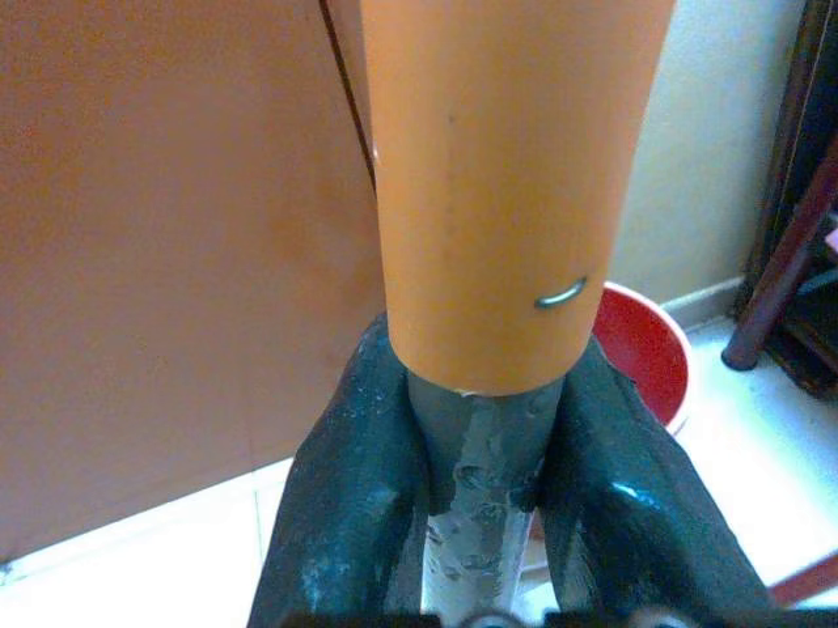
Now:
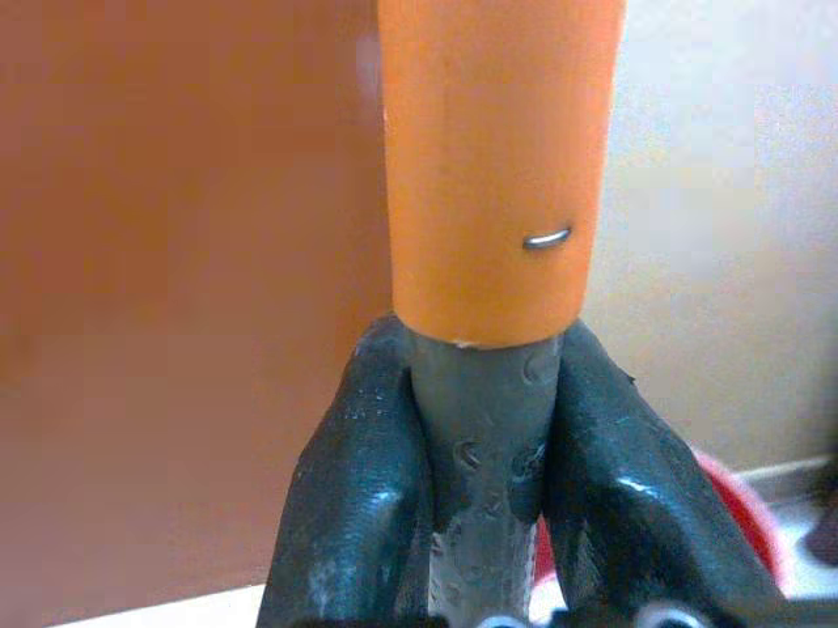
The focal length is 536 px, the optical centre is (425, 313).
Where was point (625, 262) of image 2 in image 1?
hidden
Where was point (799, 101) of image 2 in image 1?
out of view
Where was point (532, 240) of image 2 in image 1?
moved
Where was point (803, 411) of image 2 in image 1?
[718, 238]
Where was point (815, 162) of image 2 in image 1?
out of view
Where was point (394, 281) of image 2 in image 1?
moved
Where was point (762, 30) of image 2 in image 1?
out of view
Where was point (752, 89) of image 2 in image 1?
out of view
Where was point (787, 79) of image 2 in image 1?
out of view
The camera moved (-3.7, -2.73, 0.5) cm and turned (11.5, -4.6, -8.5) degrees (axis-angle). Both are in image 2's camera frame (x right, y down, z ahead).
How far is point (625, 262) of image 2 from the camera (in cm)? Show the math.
Same point in image 1: hidden, so can't triangulate
Estimated depth ≈ 57.0 cm
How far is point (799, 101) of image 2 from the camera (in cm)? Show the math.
Same point in image 1: out of view, so can't triangulate
Estimated depth ≈ 48.4 cm
